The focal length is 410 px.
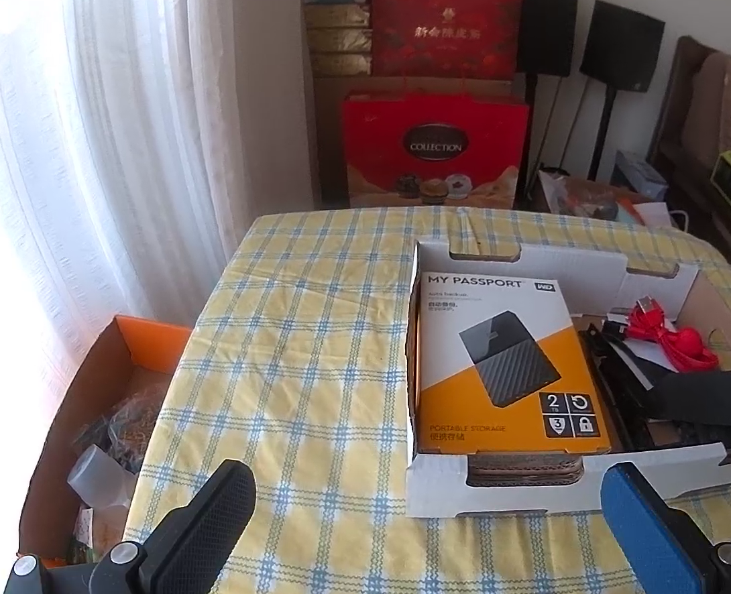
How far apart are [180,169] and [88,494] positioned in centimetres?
36.4

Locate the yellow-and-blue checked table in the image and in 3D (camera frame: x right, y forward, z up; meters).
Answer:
(297, 385), at (-0.049, 0.286, -0.061)

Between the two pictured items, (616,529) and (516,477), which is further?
(516,477)

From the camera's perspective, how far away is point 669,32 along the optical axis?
773mm

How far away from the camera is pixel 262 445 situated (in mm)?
251

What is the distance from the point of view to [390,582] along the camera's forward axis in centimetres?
17.5

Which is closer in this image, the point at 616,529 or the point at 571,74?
the point at 616,529

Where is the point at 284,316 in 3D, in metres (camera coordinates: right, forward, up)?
(-0.067, 0.340, -0.015)

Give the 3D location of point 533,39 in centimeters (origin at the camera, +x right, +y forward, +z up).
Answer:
(32.3, 69.9, 55.8)

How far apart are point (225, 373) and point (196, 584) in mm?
245

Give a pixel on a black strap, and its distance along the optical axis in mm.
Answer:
(713, 398), 197 mm

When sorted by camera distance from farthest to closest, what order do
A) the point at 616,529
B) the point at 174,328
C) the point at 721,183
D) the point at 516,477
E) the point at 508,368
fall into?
the point at 721,183
the point at 174,328
the point at 508,368
the point at 516,477
the point at 616,529

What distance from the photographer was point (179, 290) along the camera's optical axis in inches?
20.92

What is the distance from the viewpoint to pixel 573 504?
0.179 meters

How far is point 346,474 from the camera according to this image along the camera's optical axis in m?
0.229

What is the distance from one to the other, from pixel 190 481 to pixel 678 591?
26.3 cm

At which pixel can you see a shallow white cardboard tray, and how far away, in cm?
(498, 485), 16.6 cm

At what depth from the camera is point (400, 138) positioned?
2.324 feet

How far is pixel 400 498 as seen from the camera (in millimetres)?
213

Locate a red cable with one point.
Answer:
[672,334]

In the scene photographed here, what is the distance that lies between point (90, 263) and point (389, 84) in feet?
1.983
